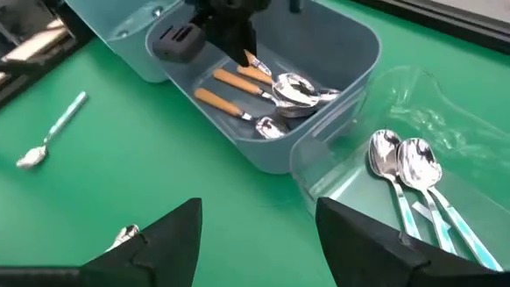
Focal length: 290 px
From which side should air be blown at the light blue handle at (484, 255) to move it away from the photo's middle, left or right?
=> left
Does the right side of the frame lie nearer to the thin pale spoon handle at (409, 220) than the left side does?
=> yes
